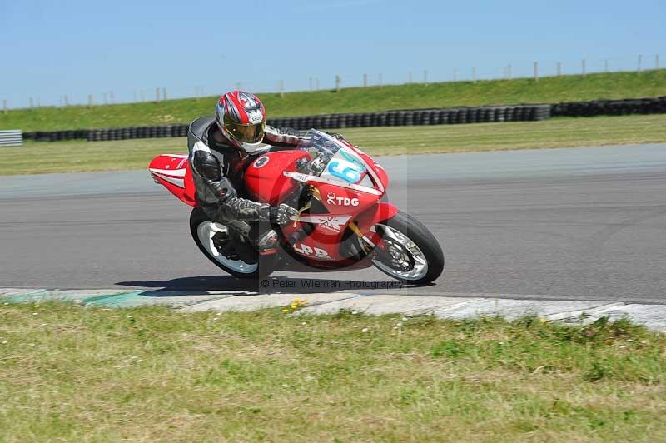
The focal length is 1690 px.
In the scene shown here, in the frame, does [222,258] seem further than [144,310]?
Yes

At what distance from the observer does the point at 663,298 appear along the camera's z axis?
11.5 meters

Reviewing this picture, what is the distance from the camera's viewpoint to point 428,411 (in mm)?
7662

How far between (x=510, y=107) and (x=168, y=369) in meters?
56.1

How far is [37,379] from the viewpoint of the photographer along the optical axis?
9.37 m

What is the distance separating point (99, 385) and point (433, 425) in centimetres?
234

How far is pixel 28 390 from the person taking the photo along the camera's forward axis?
29.3 ft

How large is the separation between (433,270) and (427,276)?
0.48 ft

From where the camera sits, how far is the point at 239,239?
46.7 ft

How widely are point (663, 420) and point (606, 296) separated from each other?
15.4 ft

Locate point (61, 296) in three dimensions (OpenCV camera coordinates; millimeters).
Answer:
(-2256, 619, 14033)

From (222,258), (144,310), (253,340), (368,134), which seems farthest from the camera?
(368,134)

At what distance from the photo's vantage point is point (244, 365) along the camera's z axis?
939 centimetres

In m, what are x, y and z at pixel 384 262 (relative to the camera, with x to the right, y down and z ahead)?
(0.40, 0.32, 13.28)

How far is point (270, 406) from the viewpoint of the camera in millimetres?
8055

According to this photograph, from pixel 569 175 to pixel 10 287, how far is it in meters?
13.5

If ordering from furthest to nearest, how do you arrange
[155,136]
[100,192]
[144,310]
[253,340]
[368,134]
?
[155,136] → [368,134] → [100,192] → [144,310] → [253,340]

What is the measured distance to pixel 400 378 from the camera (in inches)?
340

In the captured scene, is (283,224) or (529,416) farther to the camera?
(283,224)

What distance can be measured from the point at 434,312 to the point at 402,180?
19.0 meters

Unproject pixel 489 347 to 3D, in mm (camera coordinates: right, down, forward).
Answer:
(869, 702, 9407)

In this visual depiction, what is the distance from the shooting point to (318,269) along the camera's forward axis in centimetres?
1401

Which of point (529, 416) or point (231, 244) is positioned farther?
point (231, 244)
